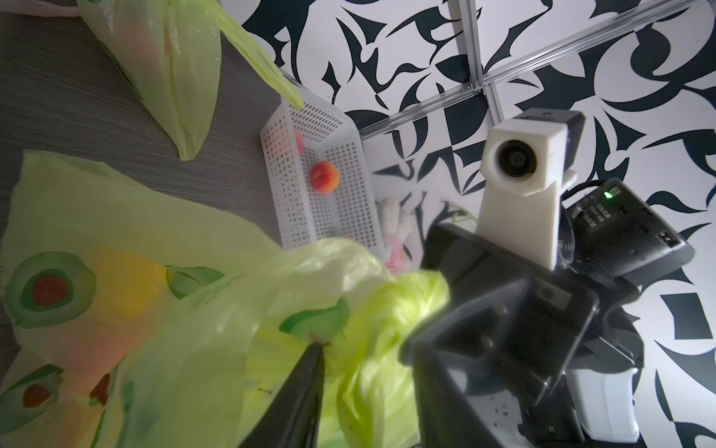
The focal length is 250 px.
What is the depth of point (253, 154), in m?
0.448
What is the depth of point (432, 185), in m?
0.865
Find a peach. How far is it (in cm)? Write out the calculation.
Pixel: (324, 176)
Edges: (313, 166), (335, 188)
Size in the image = √((335 - 313)² + (188 - 166)²) = 31 px
True size ≈ 6.6 cm
Distance = focal length × true size / size in the image = 250 × 6.6 / 31 = 53.2 cm
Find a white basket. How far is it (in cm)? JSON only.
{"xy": [322, 215], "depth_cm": 59.3}
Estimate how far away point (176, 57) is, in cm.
25.3
